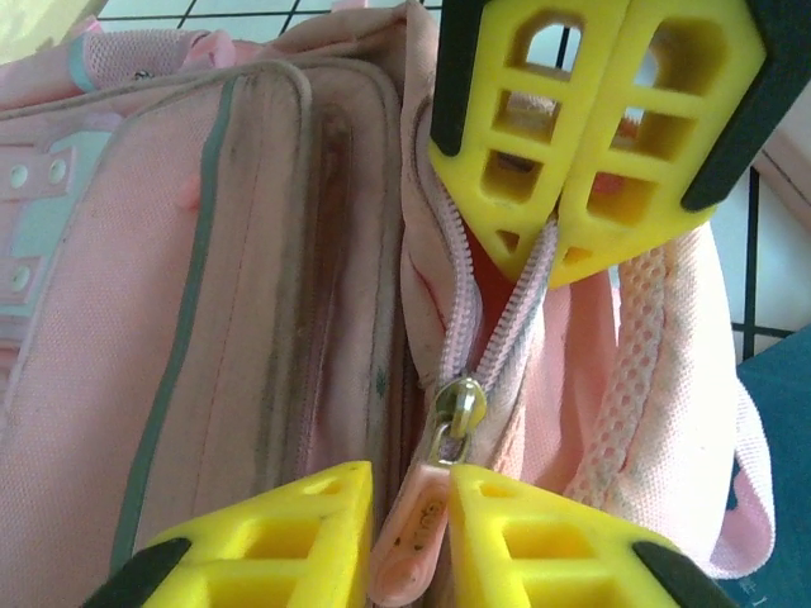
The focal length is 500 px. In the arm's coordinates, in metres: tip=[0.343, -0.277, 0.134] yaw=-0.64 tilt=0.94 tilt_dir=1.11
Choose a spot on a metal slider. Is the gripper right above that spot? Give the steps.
Metal slider: at (459, 408)
Spot straight below the gripper: (412, 490)
Offset right in the picture: about 0.010 m
Offset up in the picture: about 0.014 m
Picture right, in the arm's axes = (cos(yaw), sin(yaw)) = (cos(-0.64), sin(-0.64)) = (0.802, -0.597)
Picture up, in the arm's axes = (-sin(yaw), cos(yaw)) = (0.597, 0.802)
Move = offset right * picture right + offset up * picture up = 0.010 * (0.802, -0.597) + 0.014 * (0.597, 0.802) = (0.016, 0.005) m
New position = tip + move = (0.343, -0.277) + (0.016, 0.005) = (0.359, -0.272) m
Distance to move = sqrt(0.016^2 + 0.005^2) = 0.017 m
Lined up (within 0.02 m)? 0.017 < 0.02, so yes
